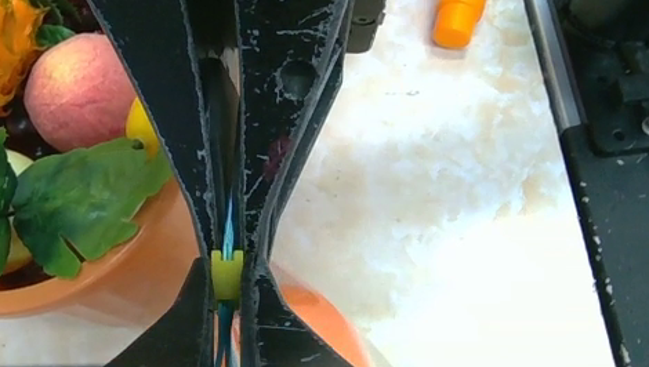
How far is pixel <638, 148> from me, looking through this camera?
Looking through the camera, pixel <638, 148> is about 39.2 cm away.
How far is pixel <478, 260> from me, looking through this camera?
Looking through the camera, pixel <478, 260> is about 38.1 cm away.
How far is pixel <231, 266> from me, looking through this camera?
Looking through the camera, pixel <231, 266> is about 13.3 cm away.
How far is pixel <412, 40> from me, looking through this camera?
Looking through the camera, pixel <412, 40> is about 44.3 cm away.
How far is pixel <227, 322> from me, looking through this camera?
Looking through the camera, pixel <227, 322> is about 10.0 cm away.
